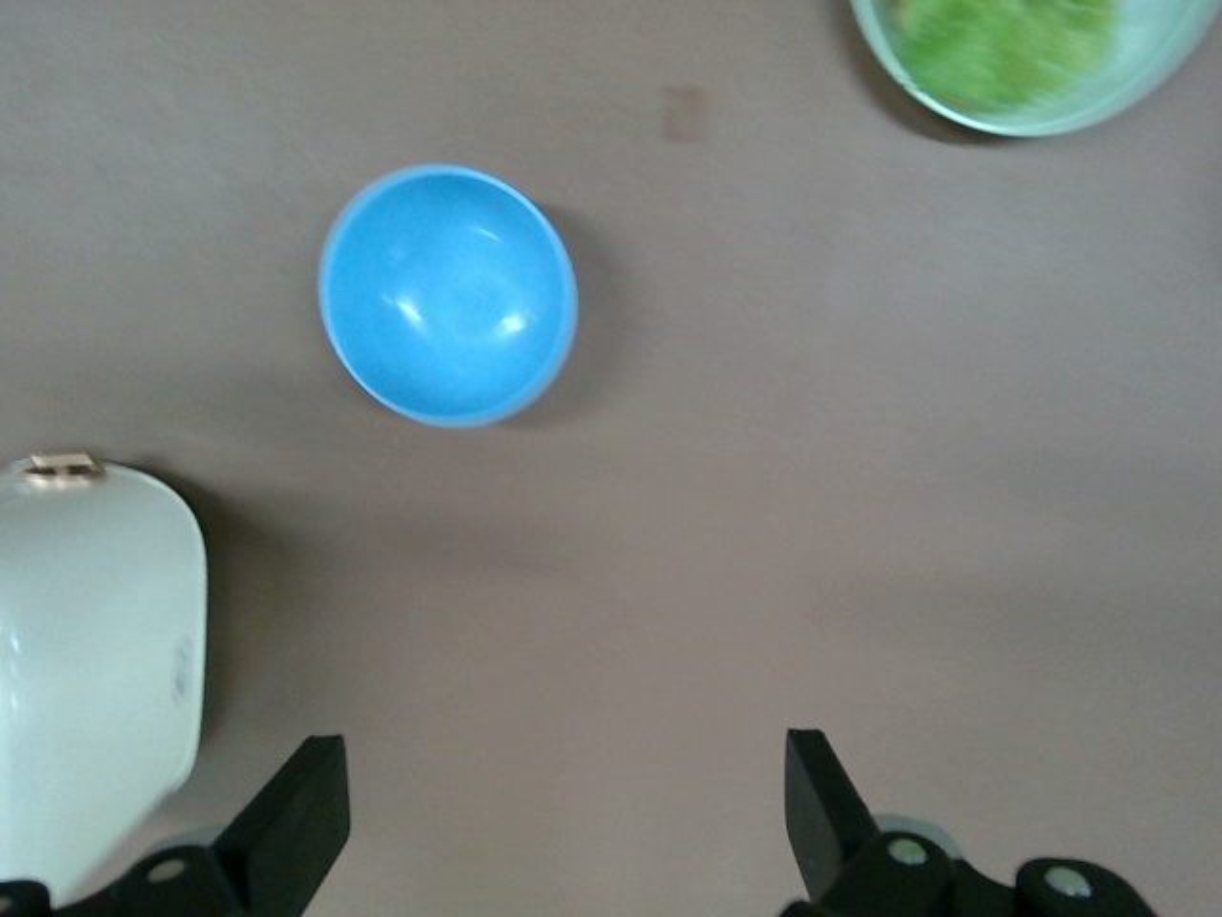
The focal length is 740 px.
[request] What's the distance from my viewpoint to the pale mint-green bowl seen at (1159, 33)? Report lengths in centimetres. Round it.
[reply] 40 centimetres
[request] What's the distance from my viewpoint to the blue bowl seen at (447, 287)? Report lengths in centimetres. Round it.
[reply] 44 centimetres
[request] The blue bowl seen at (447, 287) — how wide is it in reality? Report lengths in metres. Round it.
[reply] 0.14 metres
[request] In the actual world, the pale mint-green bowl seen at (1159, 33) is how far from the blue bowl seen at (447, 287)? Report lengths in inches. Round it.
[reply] 16 inches
